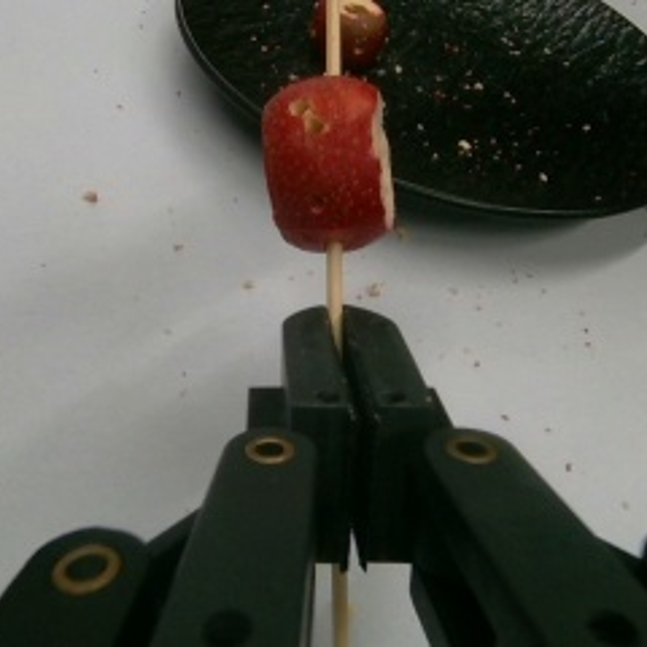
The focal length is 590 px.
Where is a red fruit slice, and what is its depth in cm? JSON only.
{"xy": [327, 163], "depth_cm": 8.7}
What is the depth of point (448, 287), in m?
0.180
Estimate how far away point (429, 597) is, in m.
0.072
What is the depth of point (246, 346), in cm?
15.5
